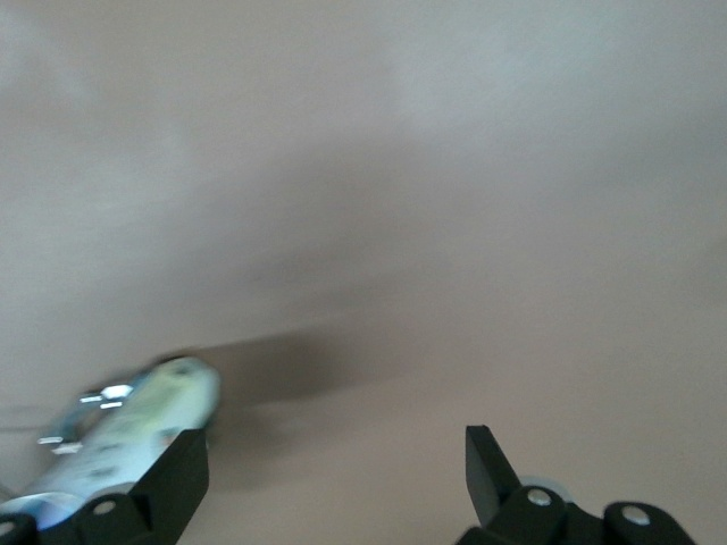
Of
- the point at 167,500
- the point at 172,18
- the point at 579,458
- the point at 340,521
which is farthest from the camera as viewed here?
the point at 340,521

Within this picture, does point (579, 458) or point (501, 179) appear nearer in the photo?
point (501, 179)

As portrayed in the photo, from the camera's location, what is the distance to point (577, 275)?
413mm

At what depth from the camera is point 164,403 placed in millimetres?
413

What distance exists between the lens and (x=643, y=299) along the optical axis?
16.35 inches

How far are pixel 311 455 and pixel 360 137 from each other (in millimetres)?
361

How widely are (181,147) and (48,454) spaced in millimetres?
434

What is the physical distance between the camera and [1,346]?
1.629 feet

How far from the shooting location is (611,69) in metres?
0.355

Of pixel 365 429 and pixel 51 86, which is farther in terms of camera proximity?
pixel 365 429

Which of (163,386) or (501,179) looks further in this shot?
(163,386)

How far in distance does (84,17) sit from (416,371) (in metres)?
0.448

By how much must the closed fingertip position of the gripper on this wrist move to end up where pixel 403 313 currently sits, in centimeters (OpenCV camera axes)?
(4.8, -2.0, 27.8)

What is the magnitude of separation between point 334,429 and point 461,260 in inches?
9.50

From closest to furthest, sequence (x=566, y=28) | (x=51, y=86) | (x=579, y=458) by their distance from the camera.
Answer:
(x=566, y=28) < (x=51, y=86) < (x=579, y=458)

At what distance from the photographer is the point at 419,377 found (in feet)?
1.525

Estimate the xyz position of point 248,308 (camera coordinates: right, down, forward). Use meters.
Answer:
(-0.122, 0.035, 0.456)

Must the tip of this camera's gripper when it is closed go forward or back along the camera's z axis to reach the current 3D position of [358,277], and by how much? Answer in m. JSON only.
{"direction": "forward", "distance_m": 0.270}

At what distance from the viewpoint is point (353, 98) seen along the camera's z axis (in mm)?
380

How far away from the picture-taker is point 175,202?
0.425 meters

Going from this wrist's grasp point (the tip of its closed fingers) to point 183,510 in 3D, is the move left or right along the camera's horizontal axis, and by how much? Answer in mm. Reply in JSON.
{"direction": "left", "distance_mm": 44}

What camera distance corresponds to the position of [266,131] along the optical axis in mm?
396

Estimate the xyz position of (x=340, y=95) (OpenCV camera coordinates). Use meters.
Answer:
(-0.023, -0.155, 0.380)

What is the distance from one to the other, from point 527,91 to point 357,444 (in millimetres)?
401

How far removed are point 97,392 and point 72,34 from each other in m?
0.373

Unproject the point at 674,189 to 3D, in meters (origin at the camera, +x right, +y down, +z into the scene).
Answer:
(0.269, -0.075, 0.380)

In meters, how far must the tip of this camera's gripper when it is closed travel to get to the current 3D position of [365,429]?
0.349
